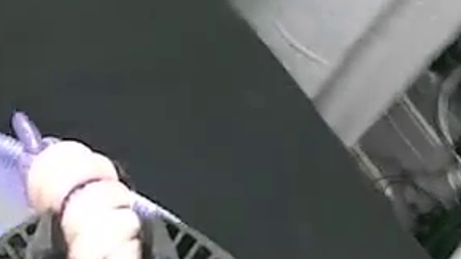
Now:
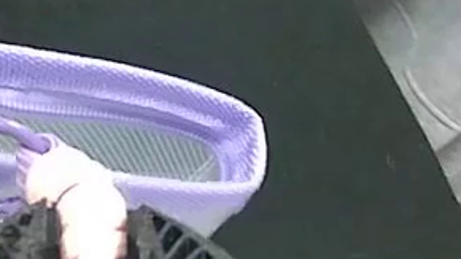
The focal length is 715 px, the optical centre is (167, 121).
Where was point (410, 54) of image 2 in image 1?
[273, 5]
